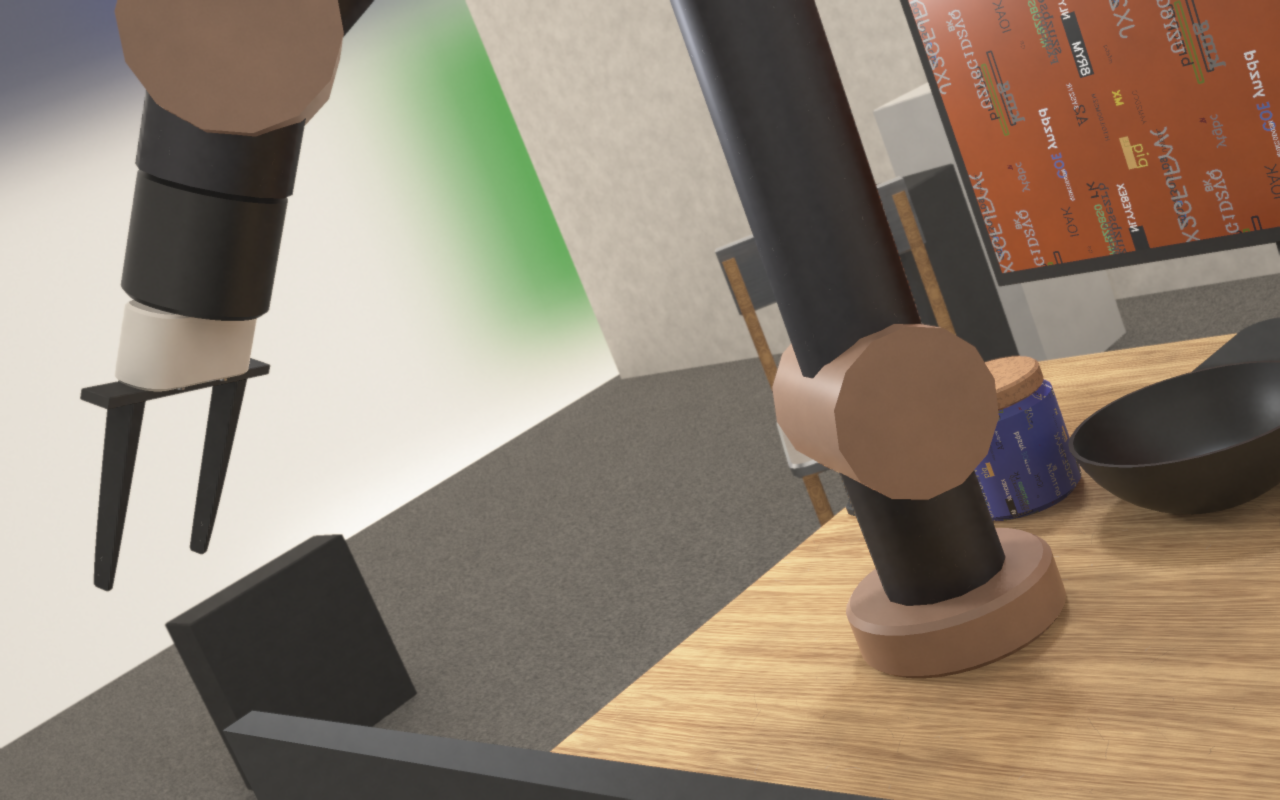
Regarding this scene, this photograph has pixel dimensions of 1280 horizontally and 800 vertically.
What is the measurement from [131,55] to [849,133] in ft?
1.22

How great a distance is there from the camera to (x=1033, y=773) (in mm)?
670

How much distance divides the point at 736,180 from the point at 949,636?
284mm

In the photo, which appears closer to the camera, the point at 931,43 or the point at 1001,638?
the point at 1001,638

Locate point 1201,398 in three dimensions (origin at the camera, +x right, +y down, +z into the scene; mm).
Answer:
(381, -1, 942)

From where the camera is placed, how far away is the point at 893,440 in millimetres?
764

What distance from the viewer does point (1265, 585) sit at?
29.63 inches

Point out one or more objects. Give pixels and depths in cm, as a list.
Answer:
- bowl [1187,431]: 94.1 cm

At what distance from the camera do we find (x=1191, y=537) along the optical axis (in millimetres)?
840

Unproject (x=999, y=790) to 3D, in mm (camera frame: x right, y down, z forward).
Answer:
(173, 188, 668)

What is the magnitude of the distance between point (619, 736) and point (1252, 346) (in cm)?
58.7

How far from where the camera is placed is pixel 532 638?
12.085 feet

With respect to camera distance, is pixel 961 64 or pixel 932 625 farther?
pixel 961 64

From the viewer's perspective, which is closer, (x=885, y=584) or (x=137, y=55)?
(x=137, y=55)

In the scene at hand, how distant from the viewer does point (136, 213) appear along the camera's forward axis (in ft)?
2.19

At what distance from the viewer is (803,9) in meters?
0.74

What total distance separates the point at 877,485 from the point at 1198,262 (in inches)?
155.06

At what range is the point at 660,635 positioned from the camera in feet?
11.01
